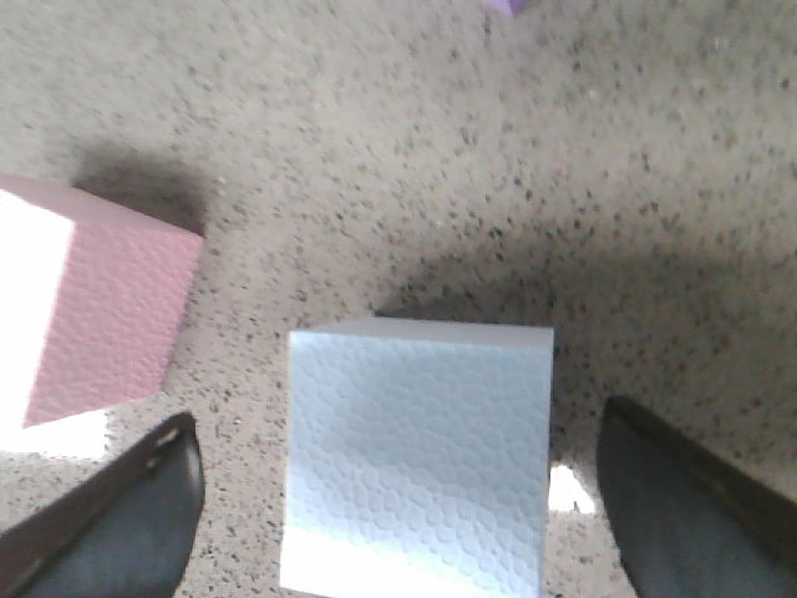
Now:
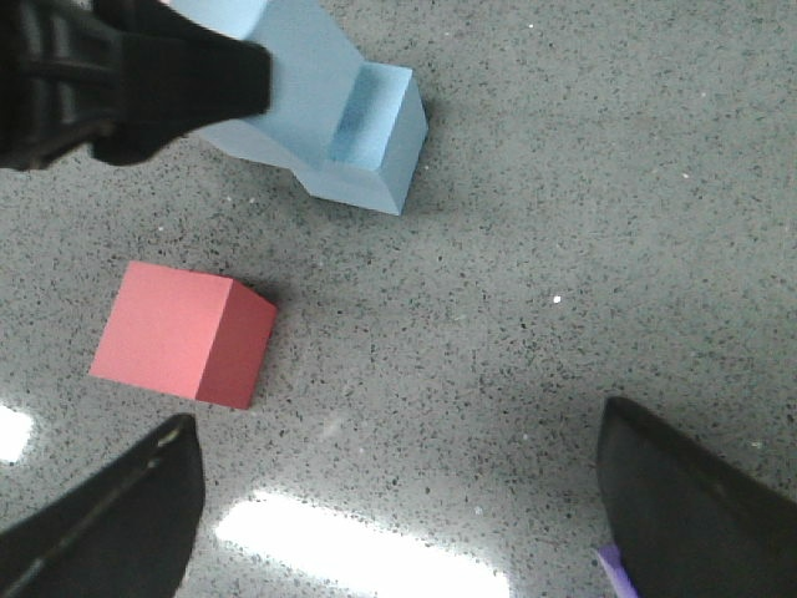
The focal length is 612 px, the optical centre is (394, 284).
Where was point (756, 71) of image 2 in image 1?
out of view
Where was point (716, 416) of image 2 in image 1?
out of view
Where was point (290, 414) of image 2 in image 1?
out of view
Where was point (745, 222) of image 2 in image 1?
out of view
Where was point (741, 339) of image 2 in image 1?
out of view
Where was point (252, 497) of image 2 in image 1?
out of view
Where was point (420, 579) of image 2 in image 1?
out of view
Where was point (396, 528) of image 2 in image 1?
out of view
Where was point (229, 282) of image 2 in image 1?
out of view
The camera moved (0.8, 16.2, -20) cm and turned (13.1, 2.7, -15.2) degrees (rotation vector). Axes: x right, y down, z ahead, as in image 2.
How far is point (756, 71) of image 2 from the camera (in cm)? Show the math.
In image 1: out of view, so can't triangulate
Depth by eye ≈ 34.9 cm
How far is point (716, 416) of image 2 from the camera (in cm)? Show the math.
In image 1: out of view, so can't triangulate
Depth by eye ≈ 30.3 cm
